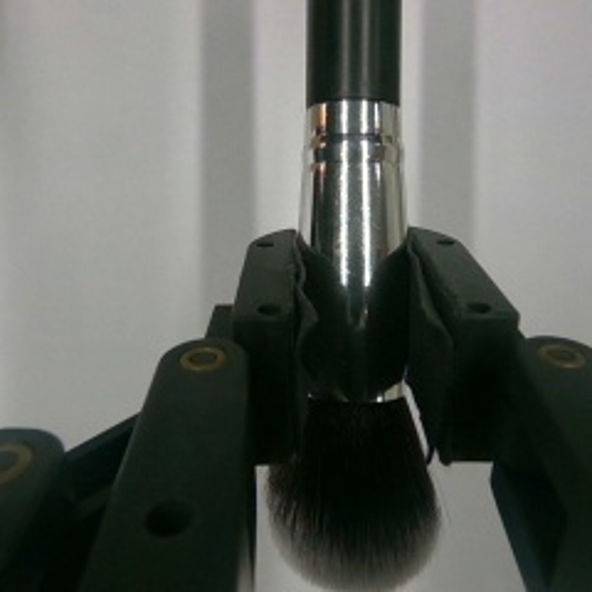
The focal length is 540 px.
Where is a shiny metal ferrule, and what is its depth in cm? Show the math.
Position in the image: (351, 228)
Opposite edges: (353, 99), (353, 334)
Size in pixels = 334 - 99 = 235 px
Actual size ≈ 3.8 cm
Distance from the camera = focal length × actual size / size in pixels = 540 × 3.8 / 235 = 8.7 cm
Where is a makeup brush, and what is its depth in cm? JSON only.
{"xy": [353, 514], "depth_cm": 8.5}
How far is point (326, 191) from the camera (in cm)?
8.5
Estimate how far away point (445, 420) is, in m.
0.079
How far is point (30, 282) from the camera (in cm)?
18.4
